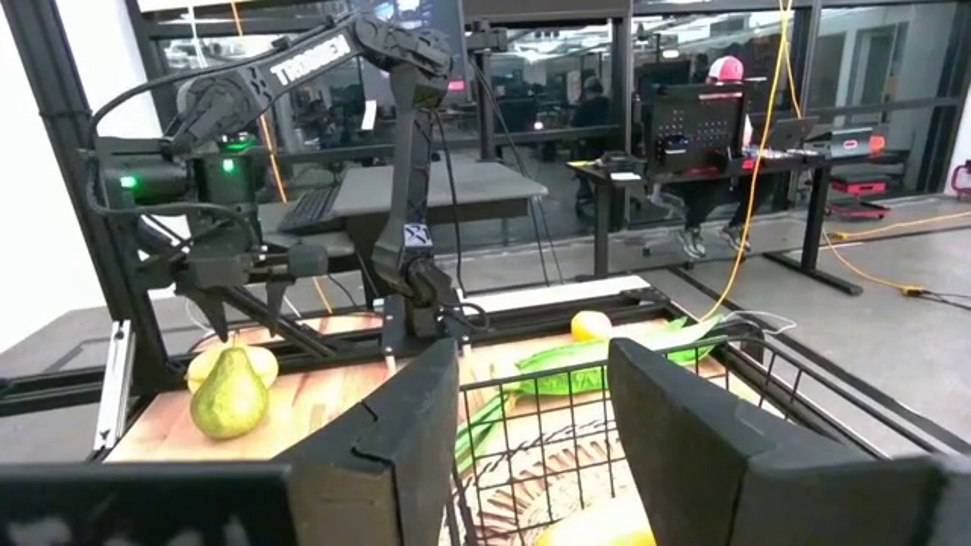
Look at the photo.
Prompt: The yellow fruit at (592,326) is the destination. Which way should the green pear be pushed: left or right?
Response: right

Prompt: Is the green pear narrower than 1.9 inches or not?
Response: no

